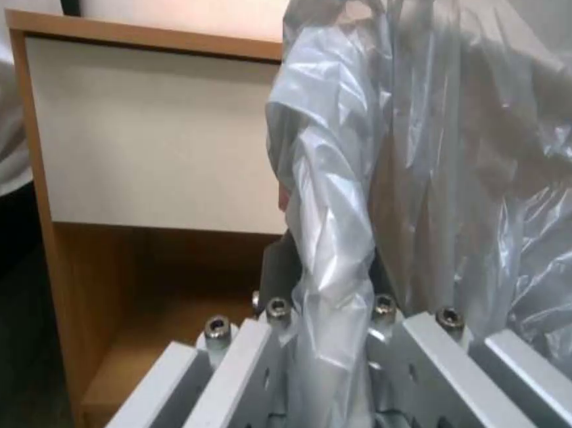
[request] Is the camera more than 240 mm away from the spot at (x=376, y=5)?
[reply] no
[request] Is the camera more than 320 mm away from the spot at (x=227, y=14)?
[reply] yes
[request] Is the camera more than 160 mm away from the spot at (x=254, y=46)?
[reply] yes
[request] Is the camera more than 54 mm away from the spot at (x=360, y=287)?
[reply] yes
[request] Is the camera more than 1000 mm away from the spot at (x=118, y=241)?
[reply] no
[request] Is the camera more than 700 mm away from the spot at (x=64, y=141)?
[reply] no
